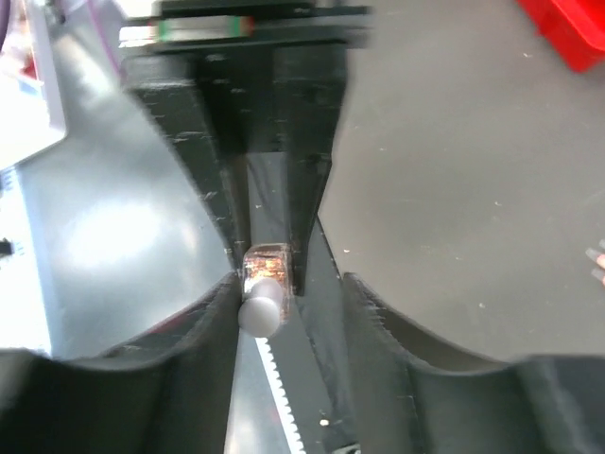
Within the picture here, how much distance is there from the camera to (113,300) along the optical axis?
1.778 feet

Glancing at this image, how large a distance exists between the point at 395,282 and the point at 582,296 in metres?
0.185

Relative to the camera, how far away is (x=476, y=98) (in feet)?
1.375

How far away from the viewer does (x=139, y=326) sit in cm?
52.4

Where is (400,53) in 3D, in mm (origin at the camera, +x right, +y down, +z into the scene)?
(120, -217, 452)

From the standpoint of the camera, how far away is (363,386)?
10.1 centimetres

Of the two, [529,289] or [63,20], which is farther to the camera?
[63,20]

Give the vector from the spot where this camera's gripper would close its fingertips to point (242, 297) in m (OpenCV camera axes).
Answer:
(-0.019, 0.006, -0.007)

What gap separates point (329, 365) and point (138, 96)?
1.280 ft

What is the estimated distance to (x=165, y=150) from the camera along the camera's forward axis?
54.1 cm

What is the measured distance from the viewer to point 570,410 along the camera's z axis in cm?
3.2

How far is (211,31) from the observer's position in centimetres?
11.0

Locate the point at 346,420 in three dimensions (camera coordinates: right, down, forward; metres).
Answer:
(0.051, 0.219, 0.425)

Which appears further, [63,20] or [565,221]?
[63,20]

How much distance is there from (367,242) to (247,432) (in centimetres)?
28.0

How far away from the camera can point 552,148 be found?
1.282 ft

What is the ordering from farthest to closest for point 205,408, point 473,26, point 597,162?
point 473,26
point 597,162
point 205,408

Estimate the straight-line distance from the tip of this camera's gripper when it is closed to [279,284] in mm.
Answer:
12

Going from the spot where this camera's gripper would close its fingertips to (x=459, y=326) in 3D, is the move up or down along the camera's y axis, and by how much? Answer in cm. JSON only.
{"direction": "down", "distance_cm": 8.5}

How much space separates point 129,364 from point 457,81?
0.464 m

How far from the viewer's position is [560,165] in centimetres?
38.7

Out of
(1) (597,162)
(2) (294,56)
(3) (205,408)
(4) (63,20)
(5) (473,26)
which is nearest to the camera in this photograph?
(3) (205,408)

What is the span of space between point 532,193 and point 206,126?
0.385 metres

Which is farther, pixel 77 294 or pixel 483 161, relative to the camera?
pixel 77 294

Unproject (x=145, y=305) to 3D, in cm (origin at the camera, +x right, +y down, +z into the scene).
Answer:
(-22.4, 10.6, 52.4)

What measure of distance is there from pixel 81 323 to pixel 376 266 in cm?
45.0

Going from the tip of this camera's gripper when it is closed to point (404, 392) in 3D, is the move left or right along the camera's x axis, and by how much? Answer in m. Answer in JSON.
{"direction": "right", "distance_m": 0.021}
